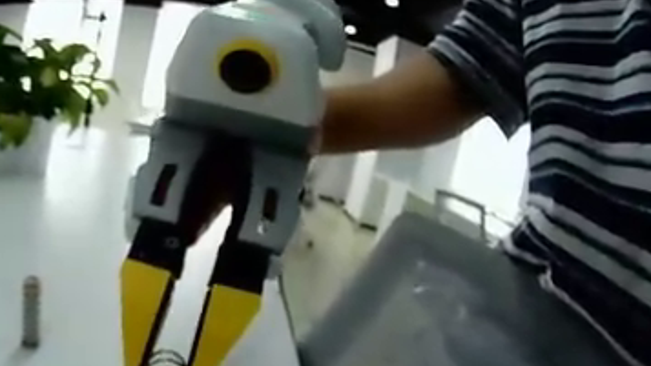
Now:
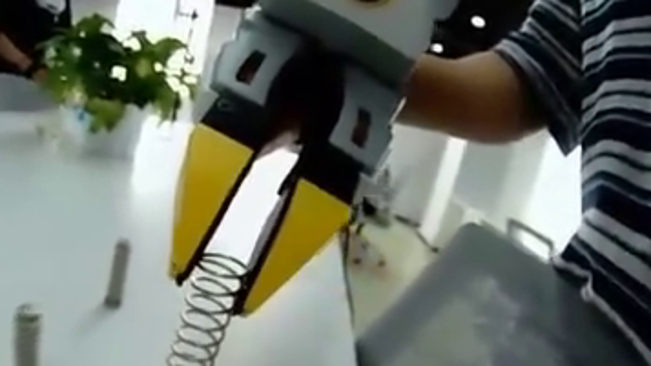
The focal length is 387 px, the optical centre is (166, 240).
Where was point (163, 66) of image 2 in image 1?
[68, 73]
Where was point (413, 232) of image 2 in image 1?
[338, 210]
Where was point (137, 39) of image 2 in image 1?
[41, 47]
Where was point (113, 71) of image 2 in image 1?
[20, 83]
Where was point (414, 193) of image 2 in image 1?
[336, 174]
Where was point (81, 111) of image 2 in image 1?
out of view
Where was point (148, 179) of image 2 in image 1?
[61, 190]
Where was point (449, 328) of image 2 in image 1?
[395, 324]
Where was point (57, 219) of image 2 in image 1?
out of view
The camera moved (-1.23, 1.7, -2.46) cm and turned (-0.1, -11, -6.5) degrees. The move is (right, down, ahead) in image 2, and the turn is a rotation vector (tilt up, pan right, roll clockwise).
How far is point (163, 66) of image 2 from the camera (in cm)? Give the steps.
Same point in image 1: (68, 73)
Lens distortion: too large to triangulate
Depth ≈ 78.8 cm
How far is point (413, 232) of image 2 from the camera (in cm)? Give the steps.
Same point in image 1: (338, 210)
Lens distortion: too large to triangulate
Depth ≈ 429.1 cm
